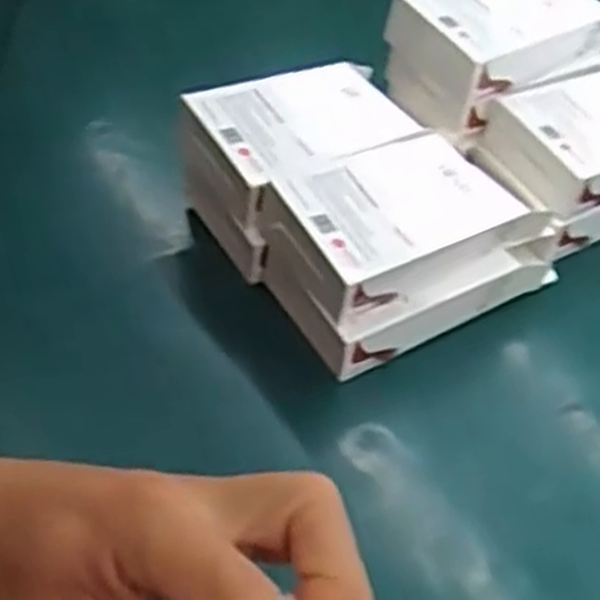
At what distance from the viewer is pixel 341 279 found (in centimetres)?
54.3

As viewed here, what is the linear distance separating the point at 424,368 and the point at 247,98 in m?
0.214

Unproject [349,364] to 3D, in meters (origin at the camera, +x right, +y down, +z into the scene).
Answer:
(0.030, 0.039, 0.575)

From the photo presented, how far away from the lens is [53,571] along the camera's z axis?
0.934 ft

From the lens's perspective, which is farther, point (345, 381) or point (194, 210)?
point (194, 210)

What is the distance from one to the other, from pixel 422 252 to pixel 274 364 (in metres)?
0.131

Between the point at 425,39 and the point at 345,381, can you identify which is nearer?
the point at 345,381

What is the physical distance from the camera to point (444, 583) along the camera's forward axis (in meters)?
0.488

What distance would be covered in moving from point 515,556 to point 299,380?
17.6 cm

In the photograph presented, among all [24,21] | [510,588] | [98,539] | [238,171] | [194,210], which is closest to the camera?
[98,539]

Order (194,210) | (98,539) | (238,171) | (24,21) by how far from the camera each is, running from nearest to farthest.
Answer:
(98,539), (238,171), (194,210), (24,21)

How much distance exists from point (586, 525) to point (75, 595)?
32.4cm

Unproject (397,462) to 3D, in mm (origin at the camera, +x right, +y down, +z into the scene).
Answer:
(55, 92, 537)

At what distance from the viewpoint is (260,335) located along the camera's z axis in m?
0.633

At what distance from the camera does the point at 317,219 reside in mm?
565

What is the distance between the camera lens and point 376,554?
0.494 meters

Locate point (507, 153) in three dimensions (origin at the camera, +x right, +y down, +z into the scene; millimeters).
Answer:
(151, -106, 676)

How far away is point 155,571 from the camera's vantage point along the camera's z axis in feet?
0.880

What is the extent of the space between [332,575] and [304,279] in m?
0.313

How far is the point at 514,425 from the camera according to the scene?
560 millimetres

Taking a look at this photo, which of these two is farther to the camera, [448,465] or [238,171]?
[238,171]

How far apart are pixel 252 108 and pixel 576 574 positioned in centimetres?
34.8

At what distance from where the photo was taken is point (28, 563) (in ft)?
0.945
